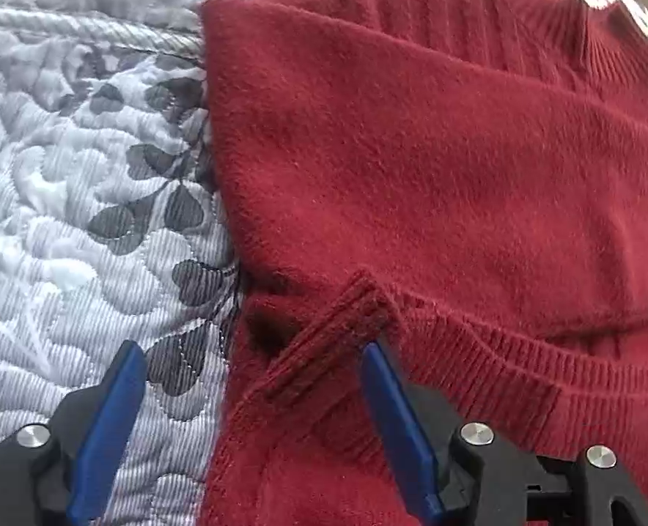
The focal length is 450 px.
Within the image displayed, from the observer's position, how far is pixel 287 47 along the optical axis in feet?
0.658

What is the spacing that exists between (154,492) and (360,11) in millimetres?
246

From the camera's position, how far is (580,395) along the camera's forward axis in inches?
7.71

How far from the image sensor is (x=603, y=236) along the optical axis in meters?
0.222

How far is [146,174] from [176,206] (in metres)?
0.020

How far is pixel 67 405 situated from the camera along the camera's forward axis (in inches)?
3.13

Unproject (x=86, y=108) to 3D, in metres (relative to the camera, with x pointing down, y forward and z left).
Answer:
(-0.072, 0.179, 0.109)

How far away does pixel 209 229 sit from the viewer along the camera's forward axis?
18.9cm

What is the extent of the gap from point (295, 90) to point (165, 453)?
16.6 centimetres

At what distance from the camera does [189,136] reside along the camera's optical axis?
0.196m

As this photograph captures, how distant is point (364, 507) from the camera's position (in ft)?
0.506

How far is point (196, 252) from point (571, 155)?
212 mm

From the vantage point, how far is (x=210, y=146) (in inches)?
7.79

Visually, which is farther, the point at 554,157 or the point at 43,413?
the point at 554,157

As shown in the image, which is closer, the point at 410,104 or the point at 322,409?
the point at 322,409

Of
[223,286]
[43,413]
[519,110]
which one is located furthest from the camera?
[519,110]

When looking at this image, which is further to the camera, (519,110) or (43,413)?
(519,110)

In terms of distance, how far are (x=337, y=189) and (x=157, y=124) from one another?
8.8 centimetres

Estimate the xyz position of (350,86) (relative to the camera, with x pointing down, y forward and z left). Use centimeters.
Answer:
(-8.4, 20.5, -1.4)

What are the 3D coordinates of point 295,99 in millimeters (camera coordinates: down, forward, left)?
(-75, 198, 12)

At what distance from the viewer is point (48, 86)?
0.178m

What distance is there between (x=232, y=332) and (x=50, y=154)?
0.372 ft

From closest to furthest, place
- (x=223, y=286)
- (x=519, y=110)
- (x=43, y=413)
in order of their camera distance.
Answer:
(x=43, y=413) → (x=223, y=286) → (x=519, y=110)
